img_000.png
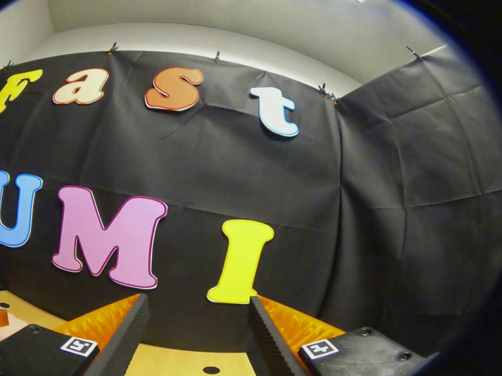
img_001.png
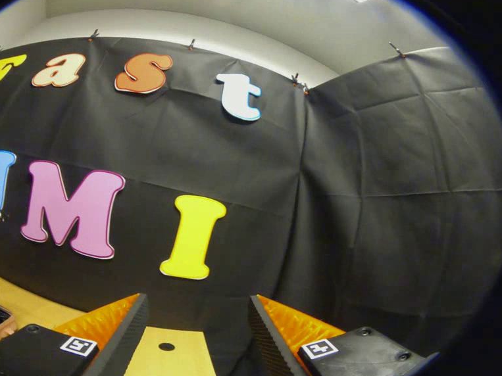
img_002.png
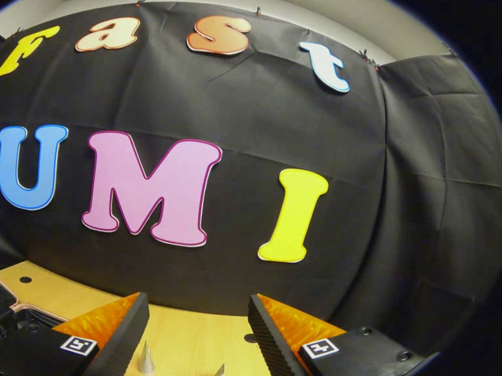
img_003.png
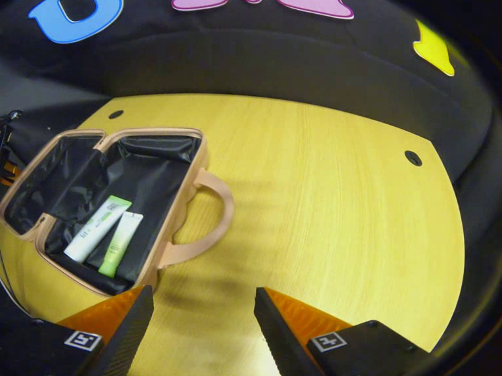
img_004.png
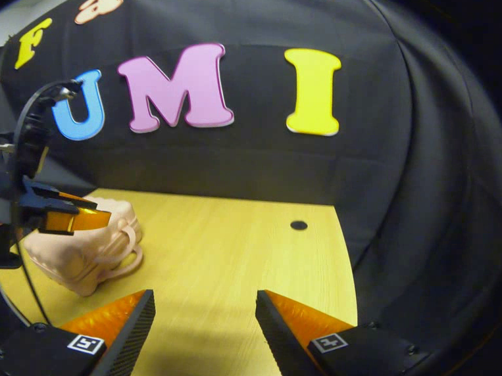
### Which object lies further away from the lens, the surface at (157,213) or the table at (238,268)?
The surface at (157,213)

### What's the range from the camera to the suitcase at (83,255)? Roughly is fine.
0.32 m

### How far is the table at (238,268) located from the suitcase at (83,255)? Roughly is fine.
0.38 m

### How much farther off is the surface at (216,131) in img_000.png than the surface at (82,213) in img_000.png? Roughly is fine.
0.23 m

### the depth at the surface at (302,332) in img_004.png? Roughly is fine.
0.08 m

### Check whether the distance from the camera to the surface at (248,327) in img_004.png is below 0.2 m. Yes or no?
No

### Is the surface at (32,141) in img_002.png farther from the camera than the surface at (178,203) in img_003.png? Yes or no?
Yes

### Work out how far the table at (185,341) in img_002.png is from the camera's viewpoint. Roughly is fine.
0.43 m

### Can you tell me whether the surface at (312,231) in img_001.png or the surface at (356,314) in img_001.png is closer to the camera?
The surface at (356,314) in img_001.png

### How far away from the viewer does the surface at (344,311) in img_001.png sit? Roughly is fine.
0.52 m

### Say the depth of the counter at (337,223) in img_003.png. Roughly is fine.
0.32 m

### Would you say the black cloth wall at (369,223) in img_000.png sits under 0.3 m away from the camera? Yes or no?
No

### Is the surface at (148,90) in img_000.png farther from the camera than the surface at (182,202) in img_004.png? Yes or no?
No

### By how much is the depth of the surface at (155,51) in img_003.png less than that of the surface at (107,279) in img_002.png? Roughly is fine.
0.12 m

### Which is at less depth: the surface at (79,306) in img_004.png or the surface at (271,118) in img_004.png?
The surface at (79,306) in img_004.png

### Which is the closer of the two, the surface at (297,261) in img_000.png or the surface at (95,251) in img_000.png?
The surface at (95,251) in img_000.png

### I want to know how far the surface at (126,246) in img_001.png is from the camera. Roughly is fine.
0.53 m

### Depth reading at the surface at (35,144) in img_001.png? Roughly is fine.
0.41 m

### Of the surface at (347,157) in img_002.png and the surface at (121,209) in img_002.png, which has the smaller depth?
The surface at (121,209) in img_002.png

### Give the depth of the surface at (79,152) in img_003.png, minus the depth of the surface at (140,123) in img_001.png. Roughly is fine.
-0.26 m

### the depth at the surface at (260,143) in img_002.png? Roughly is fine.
0.56 m

